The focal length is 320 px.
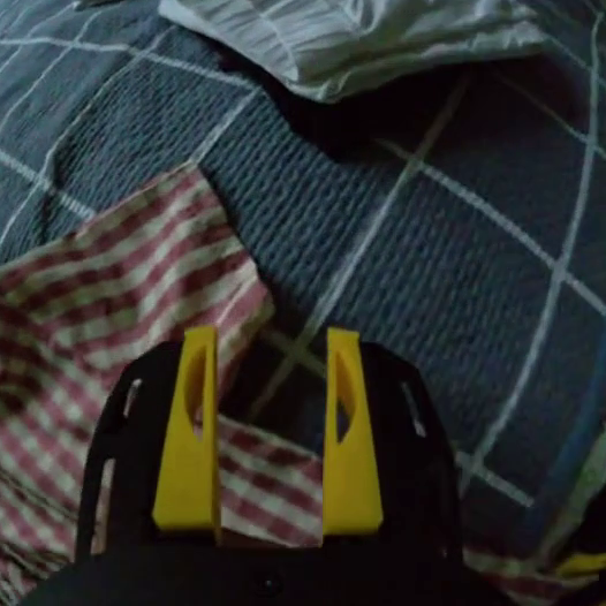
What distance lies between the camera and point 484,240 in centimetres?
22.4

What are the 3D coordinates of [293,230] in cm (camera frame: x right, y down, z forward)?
(-0.6, -5.1, 22.6)

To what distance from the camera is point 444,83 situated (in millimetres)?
251

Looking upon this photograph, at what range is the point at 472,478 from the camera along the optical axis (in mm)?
190

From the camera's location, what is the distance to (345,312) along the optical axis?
215mm

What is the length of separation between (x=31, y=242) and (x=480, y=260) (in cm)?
37.6

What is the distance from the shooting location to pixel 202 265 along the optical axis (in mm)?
213

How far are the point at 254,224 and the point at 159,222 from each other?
7.1 centimetres

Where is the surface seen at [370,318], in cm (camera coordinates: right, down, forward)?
(4.5, 1.0, 21.4)

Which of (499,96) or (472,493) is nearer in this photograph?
(472,493)

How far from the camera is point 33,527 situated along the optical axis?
0.524ft

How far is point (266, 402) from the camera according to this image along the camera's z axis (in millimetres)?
205

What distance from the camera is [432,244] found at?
0.733 feet

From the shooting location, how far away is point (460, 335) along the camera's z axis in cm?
21.1

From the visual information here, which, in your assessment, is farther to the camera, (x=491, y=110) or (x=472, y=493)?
(x=491, y=110)

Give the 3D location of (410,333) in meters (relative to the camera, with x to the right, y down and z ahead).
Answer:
(0.072, 0.019, 0.212)

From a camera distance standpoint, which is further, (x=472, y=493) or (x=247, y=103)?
(x=247, y=103)

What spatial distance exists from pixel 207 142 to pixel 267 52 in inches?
3.40

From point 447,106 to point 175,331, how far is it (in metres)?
0.291

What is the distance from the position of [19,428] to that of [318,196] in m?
0.301

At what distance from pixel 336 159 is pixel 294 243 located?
76mm
